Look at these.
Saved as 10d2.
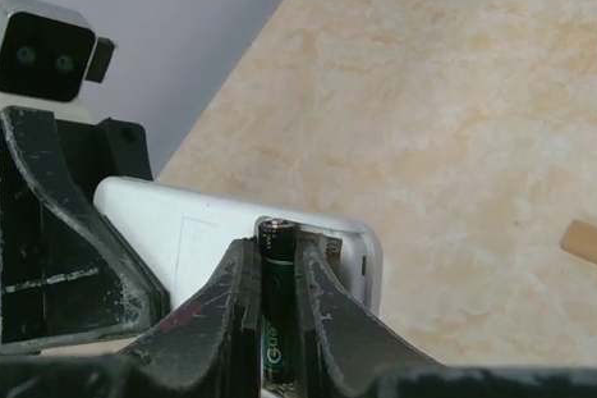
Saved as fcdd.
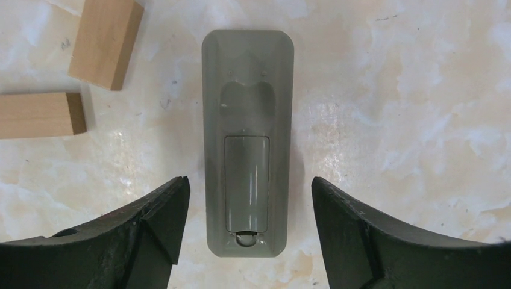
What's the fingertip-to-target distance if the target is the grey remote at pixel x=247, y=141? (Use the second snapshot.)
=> 0.9 inches
